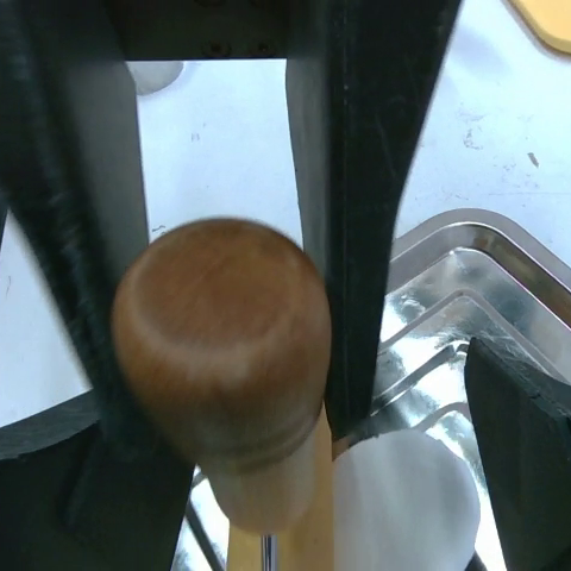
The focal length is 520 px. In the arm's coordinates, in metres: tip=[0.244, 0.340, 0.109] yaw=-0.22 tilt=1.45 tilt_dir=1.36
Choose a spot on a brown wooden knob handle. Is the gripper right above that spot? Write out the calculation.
Brown wooden knob handle: at (221, 326)
Spot straight below the gripper: (373, 450)
Offset right in the image ≈ -0.002 m
Offset up in the image ≈ -0.037 m (as if seen from straight overhead; perspective puts the point's pixel above the landing spot)
Image right, in the arm's axes = (cos(yaw), sin(yaw)) = (cos(-0.22), sin(-0.22)) = (0.976, -0.218)
Image up, in the arm's axes = (-sin(yaw), cos(yaw)) = (0.218, 0.976)
Move = offset right × image right + offset up × image up = -0.002 × (0.976, -0.218) + (-0.037) × (0.218, 0.976) = (-0.010, -0.036) m
Goal = tip + move = (0.244, 0.340) + (-0.010, -0.036) = (0.234, 0.304) m
Distance to move = √((-0.010)² + (-0.036)²) = 0.037 m
Lined up (within 0.02 m)? 0.037 ≥ 0.02, so no
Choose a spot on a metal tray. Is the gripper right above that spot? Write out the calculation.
Metal tray: at (481, 284)
Spot straight below the gripper: (373, 450)
Offset right in the image ≈ 0.060 m
Offset up in the image ≈ 0.084 m
Image right, in the arm's axes = (cos(yaw), sin(yaw)) = (cos(-0.22), sin(-0.22)) = (0.976, -0.218)
Image up, in the arm's axes = (-sin(yaw), cos(yaw)) = (0.218, 0.976)
Move = offset right × image right + offset up × image up = 0.060 × (0.976, -0.218) + 0.084 × (0.218, 0.976) = (0.077, 0.069) m
Goal = tip + move = (0.244, 0.340) + (0.077, 0.069) = (0.321, 0.409) m
Distance to move = √(0.077² + 0.069²) = 0.103 m
Lined up (within 0.02 m)? 0.103 ≥ 0.02, so no
